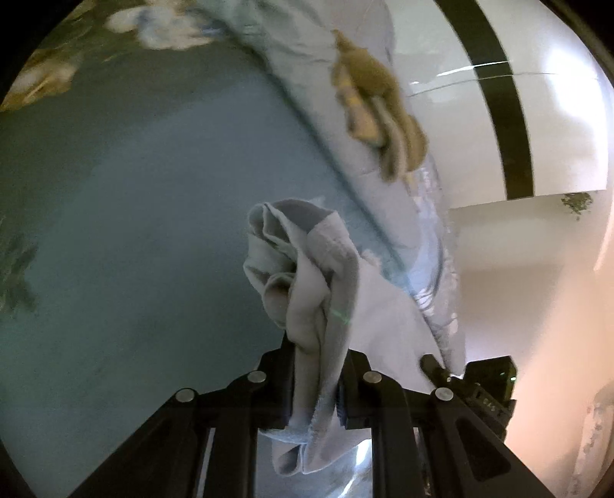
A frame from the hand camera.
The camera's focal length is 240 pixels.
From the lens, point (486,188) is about 1.308 m away.
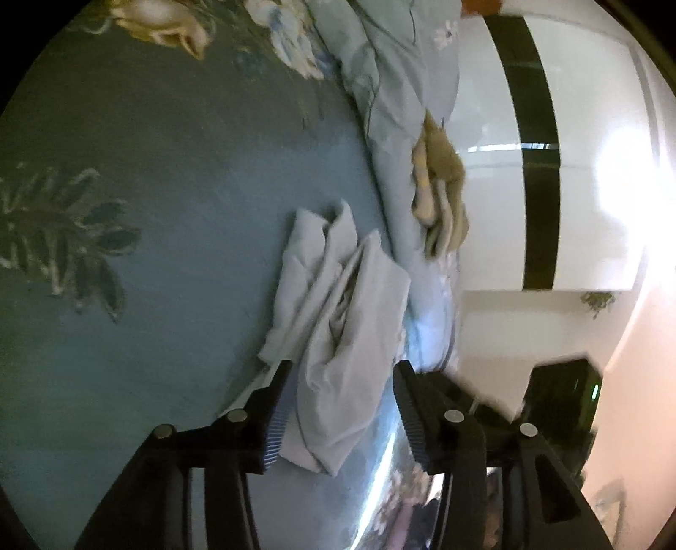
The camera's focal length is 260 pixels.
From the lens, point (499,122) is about 1.012 m away.
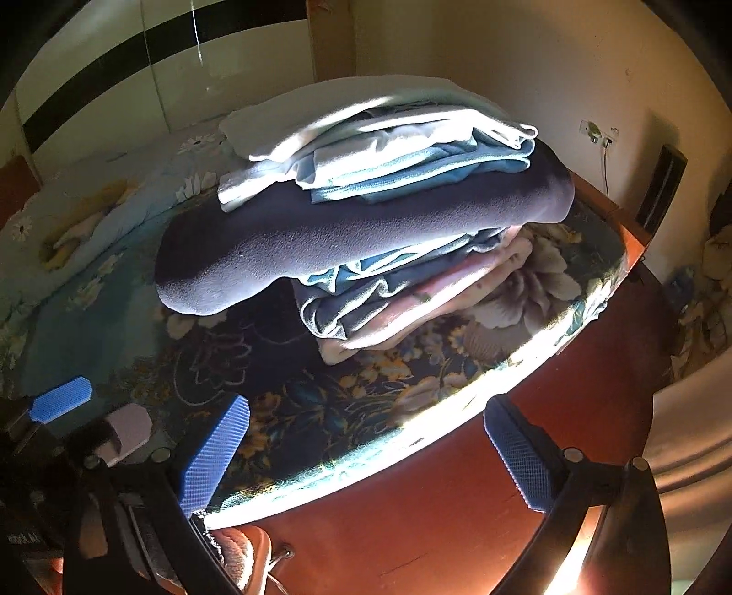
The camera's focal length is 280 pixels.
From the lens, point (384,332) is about 0.246 m away.
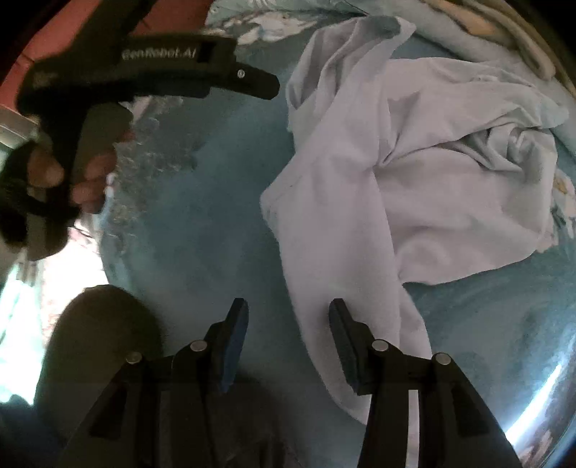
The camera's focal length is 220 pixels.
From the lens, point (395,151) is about 0.130 m away.
